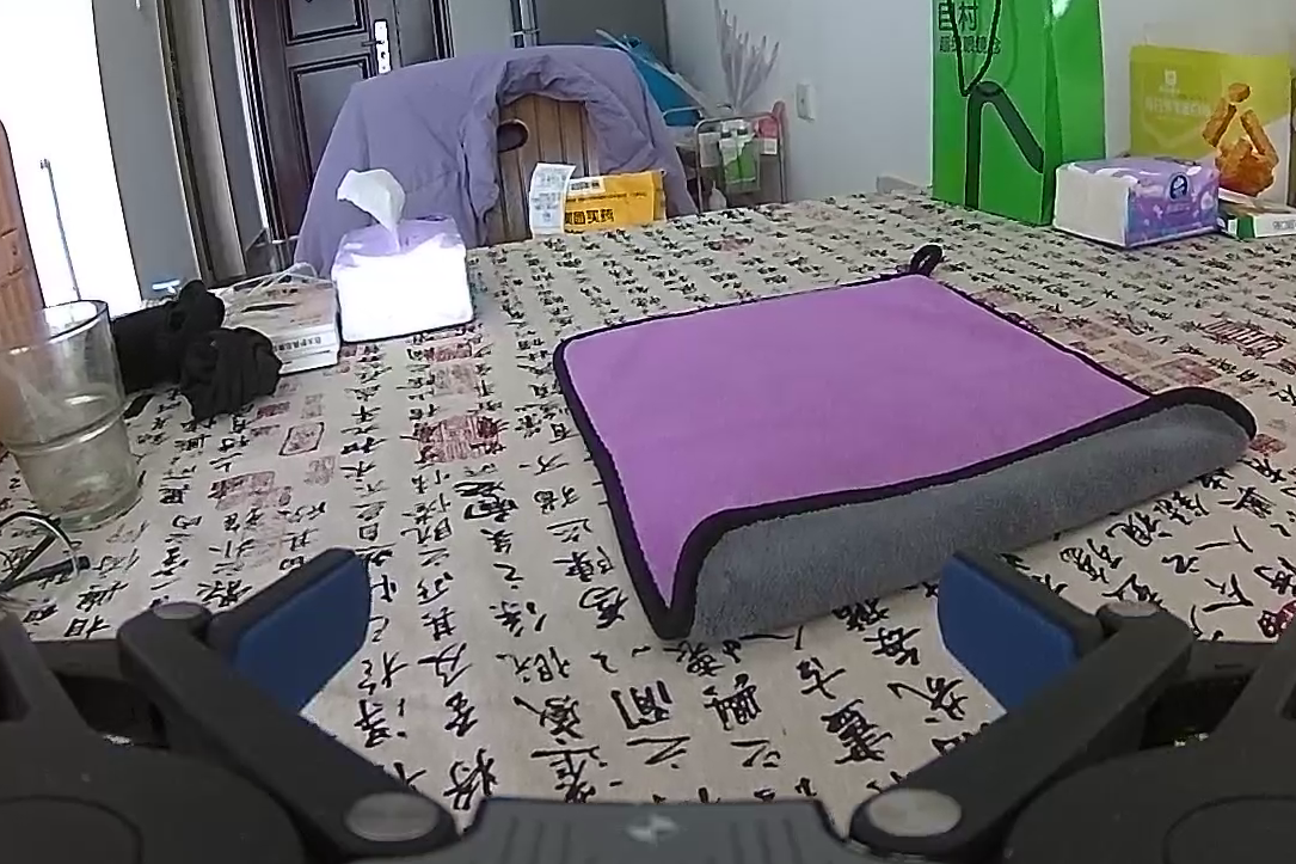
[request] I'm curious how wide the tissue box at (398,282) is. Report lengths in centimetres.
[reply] 10.0
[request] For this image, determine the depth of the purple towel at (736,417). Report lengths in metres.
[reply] 0.469
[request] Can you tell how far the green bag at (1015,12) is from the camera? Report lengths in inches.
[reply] 30.5
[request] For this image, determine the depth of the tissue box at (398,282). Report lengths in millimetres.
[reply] 646
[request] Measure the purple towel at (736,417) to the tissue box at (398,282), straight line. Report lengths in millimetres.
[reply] 304
